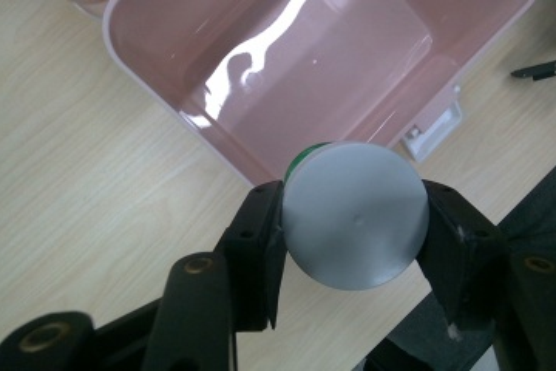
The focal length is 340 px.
* **the can at (x=352, y=215)_width:** 3.9 cm.
